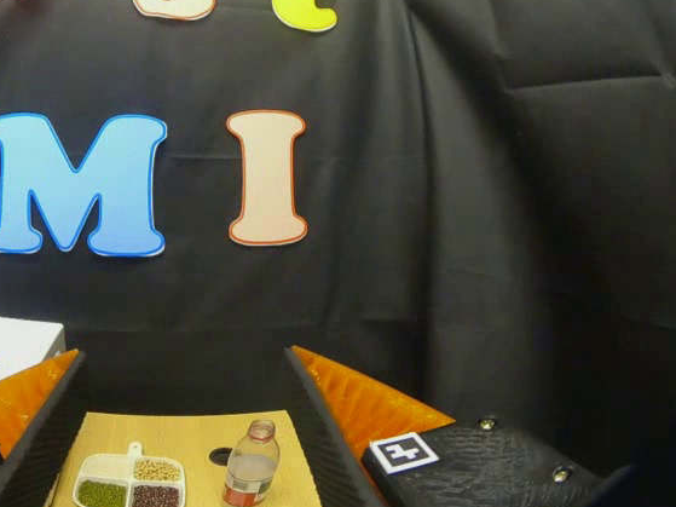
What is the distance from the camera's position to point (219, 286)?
0.71 meters

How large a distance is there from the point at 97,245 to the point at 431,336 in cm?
63.1

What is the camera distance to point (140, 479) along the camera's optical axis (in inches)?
16.93

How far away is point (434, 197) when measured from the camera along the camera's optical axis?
2.302 ft

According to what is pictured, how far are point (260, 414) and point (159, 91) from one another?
72.9 cm

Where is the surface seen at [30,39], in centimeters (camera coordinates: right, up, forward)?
(-53.6, 45.3, 43.4)

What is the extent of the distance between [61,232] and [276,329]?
18.70 inches

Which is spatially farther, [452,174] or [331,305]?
[331,305]

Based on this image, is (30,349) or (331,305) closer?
(30,349)

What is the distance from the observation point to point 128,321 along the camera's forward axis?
25.02 inches

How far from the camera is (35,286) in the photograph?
53.9 centimetres

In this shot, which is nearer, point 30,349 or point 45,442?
point 45,442

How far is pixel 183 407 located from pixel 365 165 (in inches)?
26.79

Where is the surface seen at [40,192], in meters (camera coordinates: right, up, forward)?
(-0.512, 0.109, 0.517)

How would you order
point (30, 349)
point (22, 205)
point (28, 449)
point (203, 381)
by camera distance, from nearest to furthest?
point (28, 449) → point (30, 349) → point (22, 205) → point (203, 381)

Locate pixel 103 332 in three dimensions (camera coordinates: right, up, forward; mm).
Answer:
(-420, -186, 615)

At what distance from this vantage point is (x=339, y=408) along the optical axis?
4.63 inches

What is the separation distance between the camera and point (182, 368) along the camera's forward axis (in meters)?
0.70

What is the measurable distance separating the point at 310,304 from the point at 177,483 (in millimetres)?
472

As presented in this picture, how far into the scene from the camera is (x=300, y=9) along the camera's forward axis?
68.7cm

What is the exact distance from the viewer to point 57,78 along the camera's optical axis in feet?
1.59

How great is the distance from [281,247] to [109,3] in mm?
664

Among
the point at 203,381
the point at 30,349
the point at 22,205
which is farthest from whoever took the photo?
the point at 203,381
